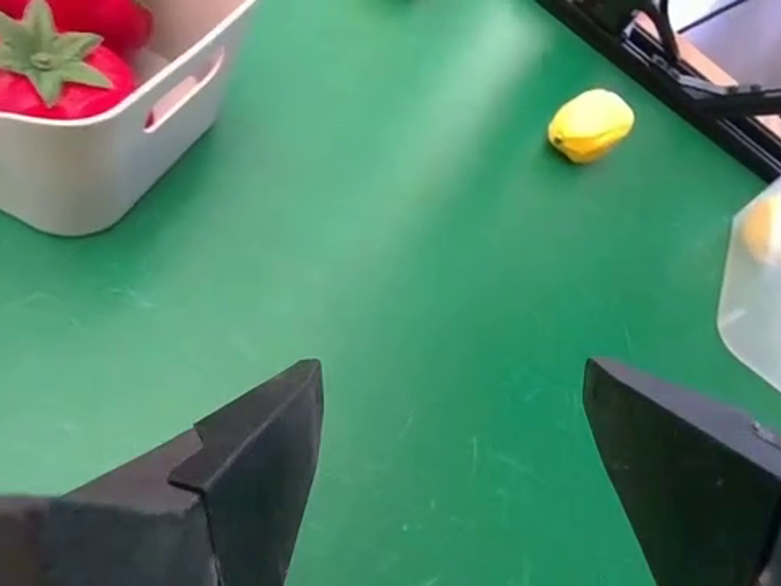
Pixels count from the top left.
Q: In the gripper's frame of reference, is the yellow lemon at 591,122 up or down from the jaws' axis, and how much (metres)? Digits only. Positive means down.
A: -0.045
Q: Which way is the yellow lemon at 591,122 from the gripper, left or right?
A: right
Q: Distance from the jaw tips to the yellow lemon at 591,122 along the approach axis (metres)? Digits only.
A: 0.317
